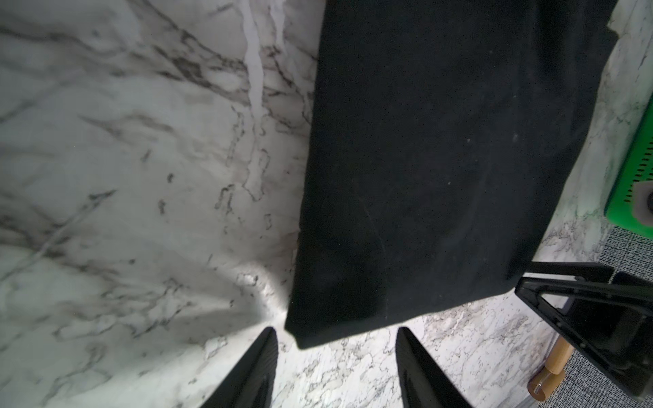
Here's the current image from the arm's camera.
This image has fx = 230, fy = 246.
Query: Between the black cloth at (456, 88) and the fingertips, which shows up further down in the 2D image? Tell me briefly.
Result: In the 2D image, the fingertips appear further down.
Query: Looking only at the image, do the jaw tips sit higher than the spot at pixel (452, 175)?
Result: No.
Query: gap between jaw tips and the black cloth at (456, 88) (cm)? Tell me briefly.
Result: Looks like 11.2 cm.
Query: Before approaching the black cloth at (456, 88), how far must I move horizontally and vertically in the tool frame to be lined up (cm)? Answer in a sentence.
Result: It's 5.3 cm to the right and 8.7 cm up.
